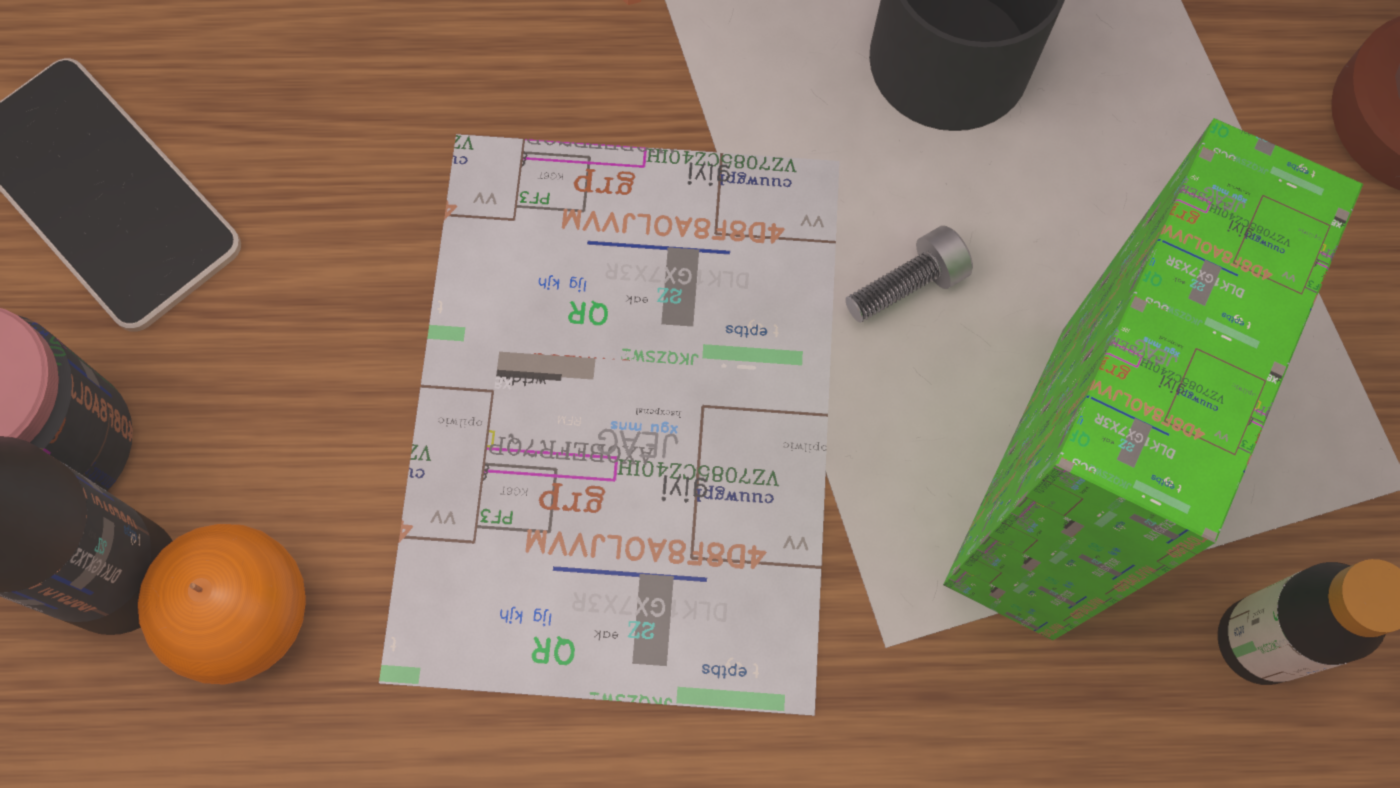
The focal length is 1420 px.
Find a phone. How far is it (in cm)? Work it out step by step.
Position in the image: (107, 197)
Endpoints: (46, 242), (155, 146)
Size in the image = √((155 - 46)² + (242 - 146)²) = 145 px
Real size ≈ 7.6 cm
Depth = focal length × real size / size in the image = 1420 × 7.6 / 145 = 74.4 cm
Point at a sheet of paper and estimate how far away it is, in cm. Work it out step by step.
Position in the image: (621, 429)
Endpoints: (596, 698), (636, 147)
Size in the image = √((636 - 596)² + (698 - 147)²) = 552 px
Real size ≈ 29.6 cm
Depth = focal length × real size / size in the image = 1420 × 29.6 / 552 = 76.1 cm
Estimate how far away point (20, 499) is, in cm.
54.8
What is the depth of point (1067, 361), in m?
0.630
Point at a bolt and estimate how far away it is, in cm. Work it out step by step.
Position in the image: (930, 264)
Endpoints: (849, 311), (965, 244)
Size in the image = √((965 - 849)² + (311 - 244)²) = 134 px
Real size ≈ 6.9 cm
Depth = focal length × real size / size in the image = 1420 × 6.9 / 134 = 73.1 cm
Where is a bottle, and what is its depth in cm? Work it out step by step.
Position in the image: (1311, 621)
Endpoints: (1298, 573), (1328, 668)
Size in the image = √((1328 - 1298)² + (668 - 573)²) = 100 px
Real size ≈ 4.3 cm
Depth = focal length × real size / size in the image = 1420 × 4.3 / 100 = 61.1 cm
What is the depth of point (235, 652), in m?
0.633
